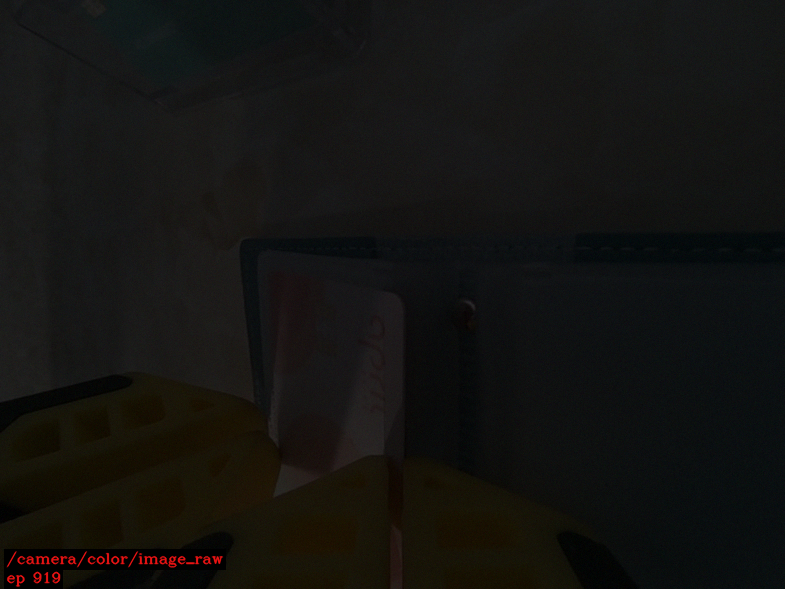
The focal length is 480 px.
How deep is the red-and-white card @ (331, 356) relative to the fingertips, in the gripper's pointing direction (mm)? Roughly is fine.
20 millimetres.
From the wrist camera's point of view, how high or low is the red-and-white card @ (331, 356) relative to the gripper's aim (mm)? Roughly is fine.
Up by 16 millimetres.
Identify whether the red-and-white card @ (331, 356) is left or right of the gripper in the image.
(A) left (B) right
(A)
